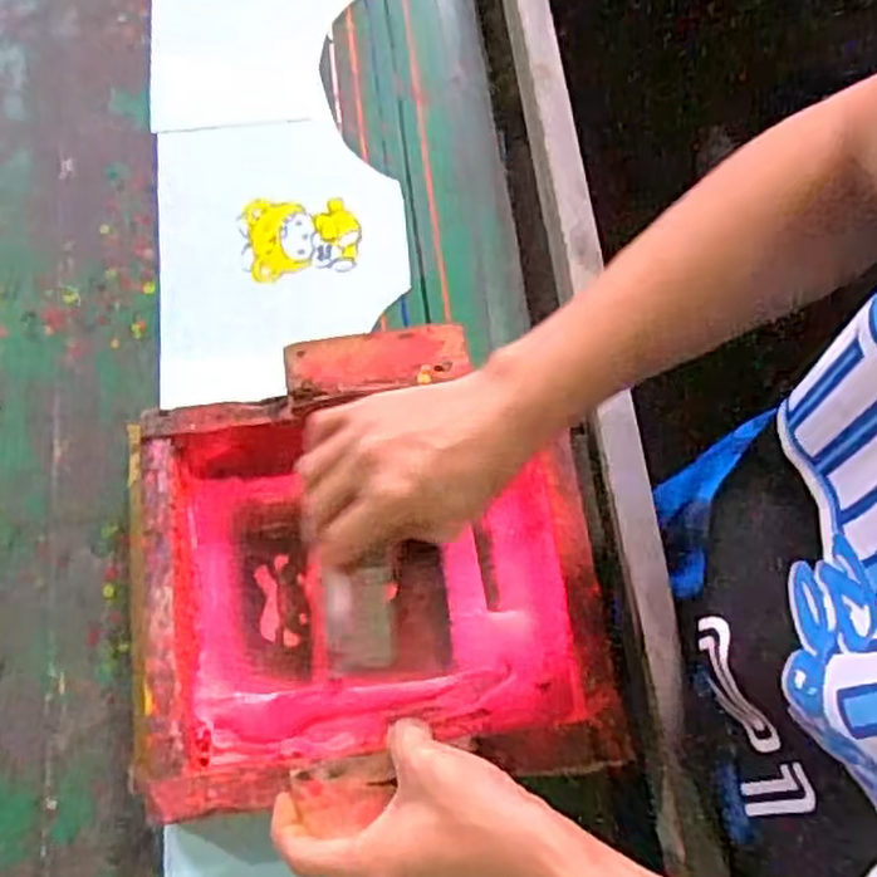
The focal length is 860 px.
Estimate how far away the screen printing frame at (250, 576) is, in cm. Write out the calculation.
Edge pixels: (131, 579), (599, 583)
True size ≈ 28.8 cm
Apparent size = √((599 − 131)² + (583 − 579)²) = 468 px
Depth = focal length × true size ÷ apparent size = 860 × 28.8 ÷ 468 = 52.9 cm
